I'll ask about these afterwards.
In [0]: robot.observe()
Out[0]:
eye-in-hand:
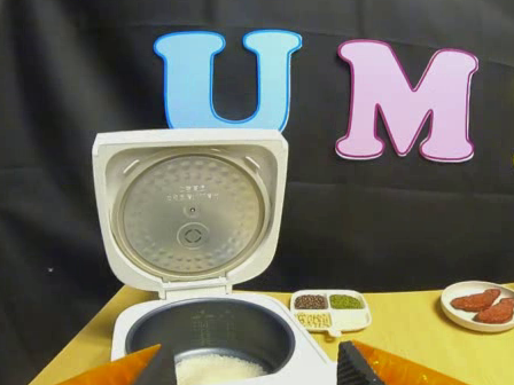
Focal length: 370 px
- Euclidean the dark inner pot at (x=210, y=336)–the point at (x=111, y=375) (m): 0.418
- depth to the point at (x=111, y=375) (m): 0.114
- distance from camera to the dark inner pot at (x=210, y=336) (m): 0.499
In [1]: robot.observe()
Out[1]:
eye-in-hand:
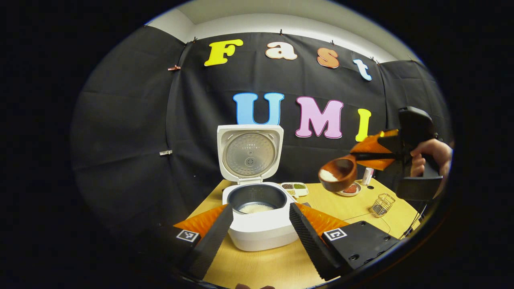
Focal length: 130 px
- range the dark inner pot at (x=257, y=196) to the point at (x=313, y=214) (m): 0.433
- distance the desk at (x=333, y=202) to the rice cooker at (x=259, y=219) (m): 0.453
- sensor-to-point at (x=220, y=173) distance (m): 0.851
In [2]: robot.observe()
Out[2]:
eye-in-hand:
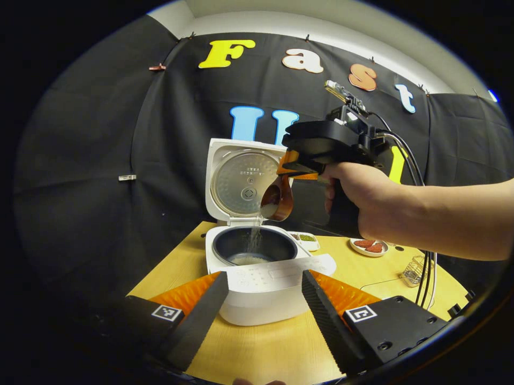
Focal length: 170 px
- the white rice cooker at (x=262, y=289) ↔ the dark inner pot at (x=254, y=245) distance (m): 0.282
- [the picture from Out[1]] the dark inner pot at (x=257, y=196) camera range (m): 0.502
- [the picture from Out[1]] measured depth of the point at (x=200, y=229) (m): 0.080
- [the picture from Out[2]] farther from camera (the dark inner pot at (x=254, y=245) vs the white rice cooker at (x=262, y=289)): dark inner pot
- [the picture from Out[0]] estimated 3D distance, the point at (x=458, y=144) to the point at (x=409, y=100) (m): 0.165
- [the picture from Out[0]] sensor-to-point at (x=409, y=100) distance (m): 0.736
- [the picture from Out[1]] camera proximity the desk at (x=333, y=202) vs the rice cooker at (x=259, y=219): rice cooker
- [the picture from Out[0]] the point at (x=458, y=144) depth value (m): 0.747
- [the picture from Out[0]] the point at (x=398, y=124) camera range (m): 0.750
